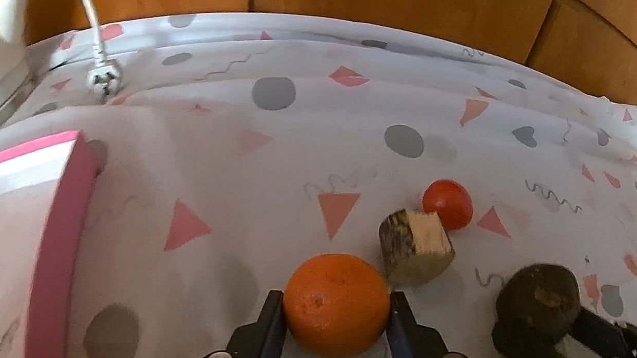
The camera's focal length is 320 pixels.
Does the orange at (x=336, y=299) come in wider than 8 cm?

No

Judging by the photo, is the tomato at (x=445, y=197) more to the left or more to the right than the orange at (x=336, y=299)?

Right

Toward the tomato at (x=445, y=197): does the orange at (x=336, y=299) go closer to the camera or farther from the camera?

Farther

